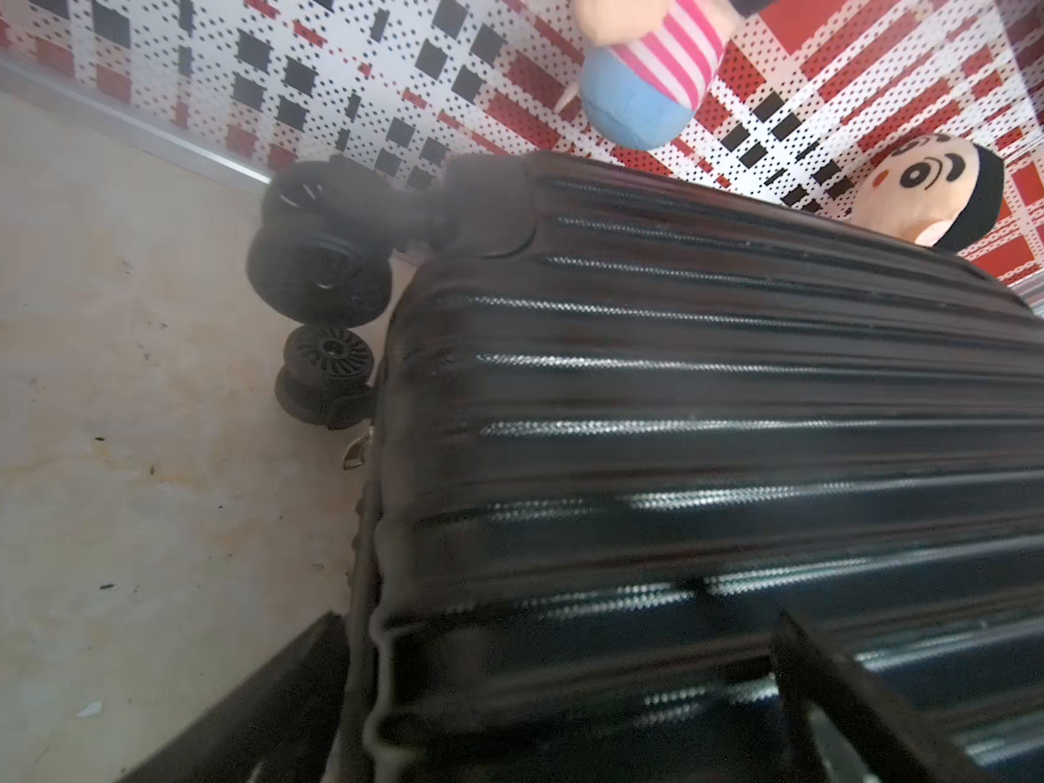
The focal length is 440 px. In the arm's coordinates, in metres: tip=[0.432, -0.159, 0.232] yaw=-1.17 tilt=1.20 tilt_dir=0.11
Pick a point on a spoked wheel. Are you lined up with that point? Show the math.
Spoked wheel: pixel (330, 360)
Spot straight below the gripper: (315, 696)
Gap right in the image: about -0.051 m, ignoring height (the point only appears right of the landing spot because of the viewpoint)
Gap up in the image: about 0.159 m
Image right, in the arm's axes = (cos(yaw), sin(yaw)) = (cos(-1.17), sin(-1.17)) = (0.390, -0.921)
Image up, in the arm's axes = (-sin(yaw), cos(yaw)) = (0.921, 0.390)
Move = gap right * image right + gap up * image up = -0.051 * (0.390, -0.921) + 0.159 * (0.921, 0.390) = (0.127, 0.109) m
New position = tip + move = (0.432, -0.159) + (0.127, 0.109) = (0.559, -0.050) m
Length of the move = sqrt(0.127^2 + 0.109^2) = 0.167 m
Lined up (within 0.02 m)? 0.167 >= 0.02, so no
